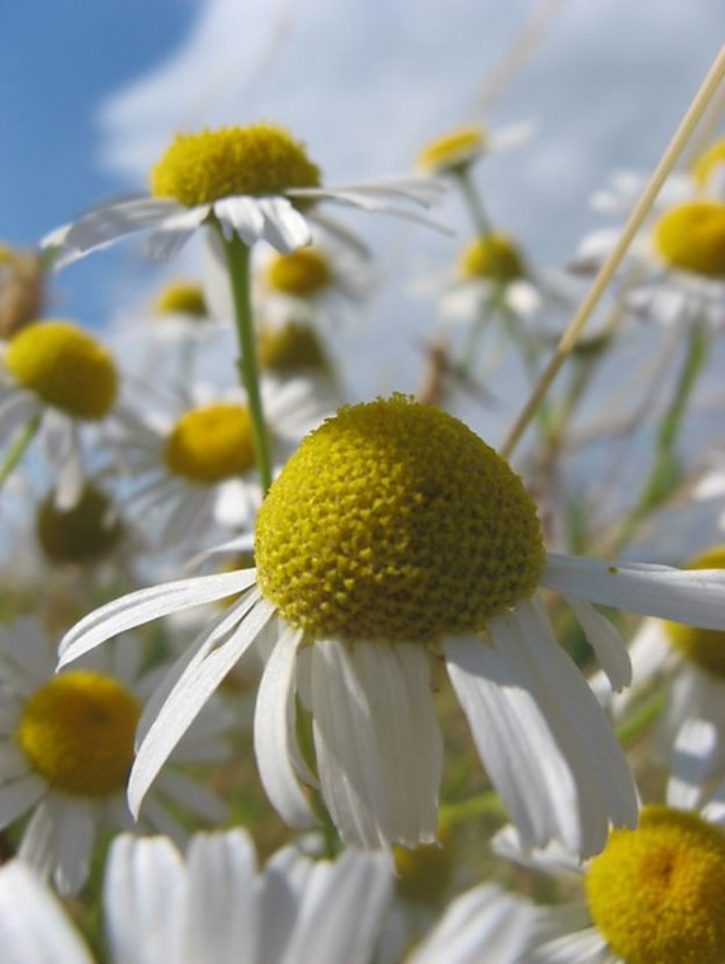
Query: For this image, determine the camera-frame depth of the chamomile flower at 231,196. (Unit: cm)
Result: 10.0 cm
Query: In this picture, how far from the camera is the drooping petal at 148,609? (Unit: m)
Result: 0.077 m
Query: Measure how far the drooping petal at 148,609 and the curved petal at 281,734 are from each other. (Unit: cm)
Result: 0.9 cm
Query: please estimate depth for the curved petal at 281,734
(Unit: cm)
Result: 7.2 cm
